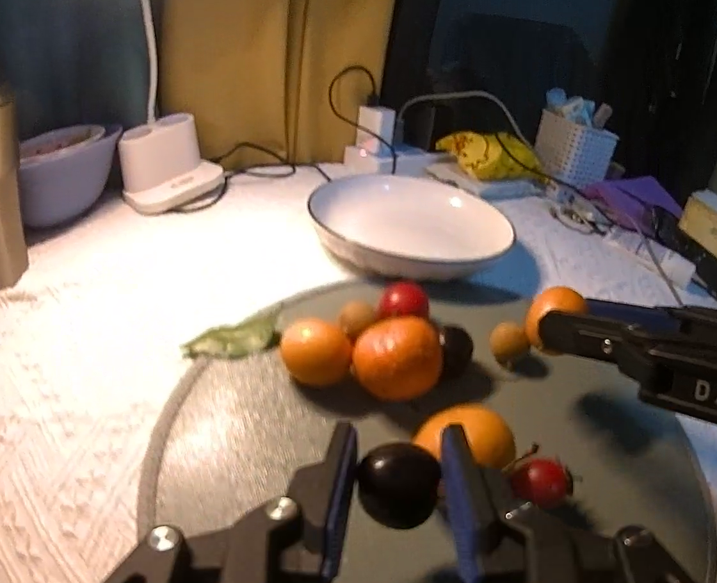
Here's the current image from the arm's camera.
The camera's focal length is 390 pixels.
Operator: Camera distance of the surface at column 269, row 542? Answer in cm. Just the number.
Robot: 6.1
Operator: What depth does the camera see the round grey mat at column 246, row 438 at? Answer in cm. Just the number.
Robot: 16.6
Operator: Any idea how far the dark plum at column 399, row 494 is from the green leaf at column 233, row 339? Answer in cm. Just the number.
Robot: 14.6
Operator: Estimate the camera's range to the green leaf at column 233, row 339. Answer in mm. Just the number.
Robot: 215
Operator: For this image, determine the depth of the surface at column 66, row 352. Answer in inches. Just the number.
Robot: 7.5
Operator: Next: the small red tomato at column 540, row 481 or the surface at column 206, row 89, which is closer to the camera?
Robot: small red tomato at column 540, row 481
